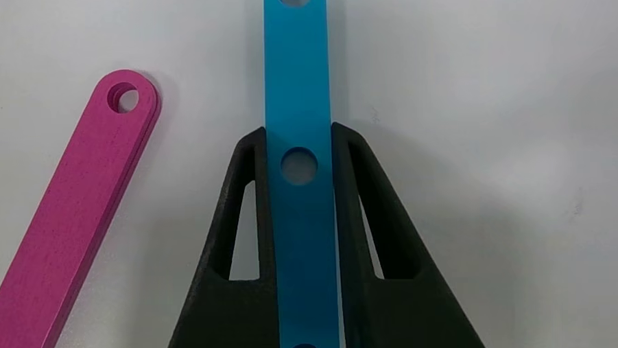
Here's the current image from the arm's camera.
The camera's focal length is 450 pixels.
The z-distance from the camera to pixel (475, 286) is 12.5 centimeters.
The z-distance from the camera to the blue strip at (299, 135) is 12.1 centimeters.
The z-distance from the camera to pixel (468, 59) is 13.4 centimeters.
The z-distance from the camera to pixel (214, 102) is 12.7 centimeters.
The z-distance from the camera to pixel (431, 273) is 8.7 centimeters.
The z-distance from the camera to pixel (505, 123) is 13.2 centimeters.
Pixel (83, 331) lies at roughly 11.6 centimeters from the camera.
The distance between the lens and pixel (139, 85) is 11.9 centimeters.
